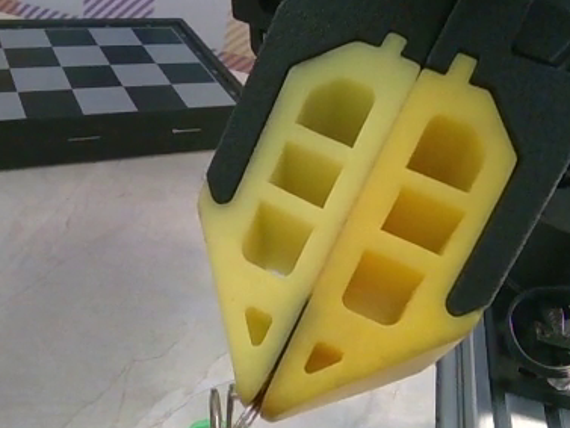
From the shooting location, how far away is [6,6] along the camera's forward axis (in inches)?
28.53

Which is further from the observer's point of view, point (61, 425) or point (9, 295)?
point (9, 295)

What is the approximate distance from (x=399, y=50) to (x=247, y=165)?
0.030m

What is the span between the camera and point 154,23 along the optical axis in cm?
58.0

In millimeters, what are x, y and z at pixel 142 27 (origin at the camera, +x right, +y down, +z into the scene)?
(-135, -175, 567)

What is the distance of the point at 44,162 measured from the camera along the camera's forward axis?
0.421 metres

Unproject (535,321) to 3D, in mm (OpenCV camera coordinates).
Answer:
(151, 66, 371)

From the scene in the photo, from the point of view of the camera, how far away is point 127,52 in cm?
51.6

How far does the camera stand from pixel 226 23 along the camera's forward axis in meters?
0.688

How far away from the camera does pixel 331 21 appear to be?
0.333 ft

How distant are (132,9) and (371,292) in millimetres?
676

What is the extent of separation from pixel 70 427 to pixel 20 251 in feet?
0.430

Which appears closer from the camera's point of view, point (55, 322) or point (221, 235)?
point (221, 235)

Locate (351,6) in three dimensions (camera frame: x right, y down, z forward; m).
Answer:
(0.011, -0.034, 0.102)

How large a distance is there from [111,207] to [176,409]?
17.0 centimetres

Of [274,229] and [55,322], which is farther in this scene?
[55,322]

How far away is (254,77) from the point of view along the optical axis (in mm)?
103

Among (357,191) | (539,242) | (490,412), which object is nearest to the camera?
(357,191)

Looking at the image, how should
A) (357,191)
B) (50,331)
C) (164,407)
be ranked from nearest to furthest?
1. (357,191)
2. (164,407)
3. (50,331)

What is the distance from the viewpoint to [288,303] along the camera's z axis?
97 millimetres

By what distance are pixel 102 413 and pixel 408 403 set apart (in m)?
0.161

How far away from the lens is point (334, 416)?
0.986ft

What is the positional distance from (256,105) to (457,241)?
39 mm
